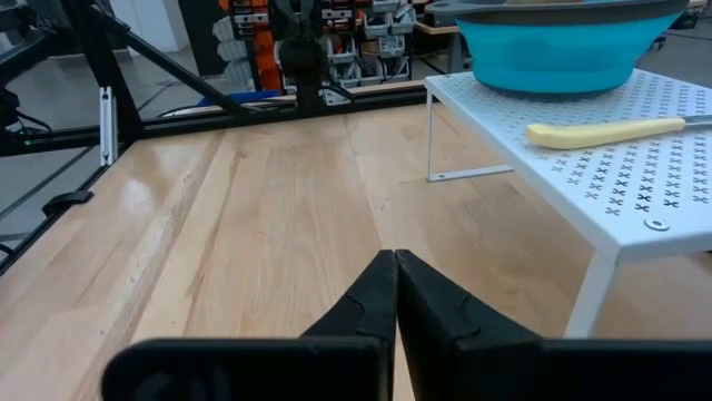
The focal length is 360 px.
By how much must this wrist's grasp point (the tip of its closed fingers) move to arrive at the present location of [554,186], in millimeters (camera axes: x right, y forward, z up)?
(104, 99, 28)

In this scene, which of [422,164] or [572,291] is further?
[422,164]

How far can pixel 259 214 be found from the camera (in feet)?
1.50

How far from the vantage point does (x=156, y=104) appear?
3509 millimetres

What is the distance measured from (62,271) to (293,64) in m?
0.49

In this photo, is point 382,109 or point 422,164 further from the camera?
point 382,109

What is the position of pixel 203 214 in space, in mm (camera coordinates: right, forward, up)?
(-202, 468, -16)

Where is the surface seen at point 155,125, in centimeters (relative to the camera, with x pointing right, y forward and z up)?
(-41.7, 73.2, 15.8)

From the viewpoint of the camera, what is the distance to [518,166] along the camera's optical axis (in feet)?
0.80

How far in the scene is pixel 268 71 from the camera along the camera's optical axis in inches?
100.94

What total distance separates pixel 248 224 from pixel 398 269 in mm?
380

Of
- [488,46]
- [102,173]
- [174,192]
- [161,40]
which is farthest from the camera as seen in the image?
[161,40]

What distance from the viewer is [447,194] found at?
0.46 metres

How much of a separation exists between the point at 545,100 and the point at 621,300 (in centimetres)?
18.4

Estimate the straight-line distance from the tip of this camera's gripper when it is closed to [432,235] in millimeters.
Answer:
295

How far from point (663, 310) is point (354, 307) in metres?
0.34

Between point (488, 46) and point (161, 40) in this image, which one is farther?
point (161, 40)

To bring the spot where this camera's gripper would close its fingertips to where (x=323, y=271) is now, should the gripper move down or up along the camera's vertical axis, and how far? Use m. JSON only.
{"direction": "down", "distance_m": 0.051}

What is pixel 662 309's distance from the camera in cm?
29.2

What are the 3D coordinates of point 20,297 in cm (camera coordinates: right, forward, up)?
(-34.5, 36.3, -9.8)

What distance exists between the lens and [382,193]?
1.559 ft

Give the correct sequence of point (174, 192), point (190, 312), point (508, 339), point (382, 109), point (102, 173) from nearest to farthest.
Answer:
point (508, 339) → point (190, 312) → point (174, 192) → point (102, 173) → point (382, 109)

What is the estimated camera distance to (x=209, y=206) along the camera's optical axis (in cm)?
48.2

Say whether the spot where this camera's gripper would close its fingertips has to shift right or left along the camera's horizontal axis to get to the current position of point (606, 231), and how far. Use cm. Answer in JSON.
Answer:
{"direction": "right", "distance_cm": 11.0}

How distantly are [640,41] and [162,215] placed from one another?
0.53 metres

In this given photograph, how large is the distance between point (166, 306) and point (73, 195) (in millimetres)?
324

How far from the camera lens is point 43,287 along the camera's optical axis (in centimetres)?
37.3
